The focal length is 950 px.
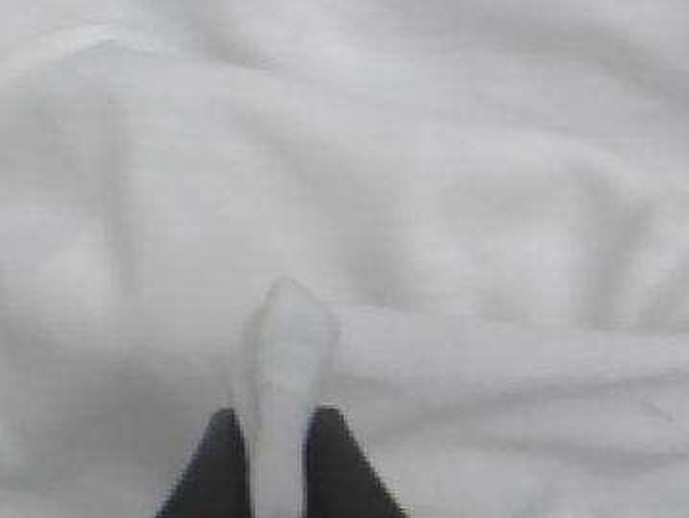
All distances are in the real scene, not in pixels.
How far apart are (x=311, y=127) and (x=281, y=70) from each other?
0.014 m

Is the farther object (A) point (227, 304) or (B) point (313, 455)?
(A) point (227, 304)

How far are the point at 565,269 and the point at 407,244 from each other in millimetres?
31

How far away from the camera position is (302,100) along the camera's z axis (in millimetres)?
191

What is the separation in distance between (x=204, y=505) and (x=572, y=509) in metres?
0.120

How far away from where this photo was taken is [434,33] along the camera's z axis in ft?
0.620

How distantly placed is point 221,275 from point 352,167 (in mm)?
35

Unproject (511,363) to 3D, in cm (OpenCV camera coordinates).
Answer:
(3.2, 2.0, 18.6)

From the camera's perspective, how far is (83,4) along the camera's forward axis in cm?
19.7

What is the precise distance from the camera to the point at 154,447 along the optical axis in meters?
0.202

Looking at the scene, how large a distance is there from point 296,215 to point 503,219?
0.042 m

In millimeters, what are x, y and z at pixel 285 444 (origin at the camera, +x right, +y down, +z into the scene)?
(-7, 21, 107)

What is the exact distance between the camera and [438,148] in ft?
0.619

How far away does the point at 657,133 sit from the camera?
0.188 meters

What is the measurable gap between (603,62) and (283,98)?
6.2 cm

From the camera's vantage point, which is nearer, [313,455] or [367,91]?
[313,455]

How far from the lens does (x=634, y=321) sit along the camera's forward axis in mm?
191

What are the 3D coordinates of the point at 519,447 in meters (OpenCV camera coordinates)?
(0.034, 0.037, 0.193)

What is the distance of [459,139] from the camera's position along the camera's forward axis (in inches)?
7.44

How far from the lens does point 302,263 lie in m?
0.197
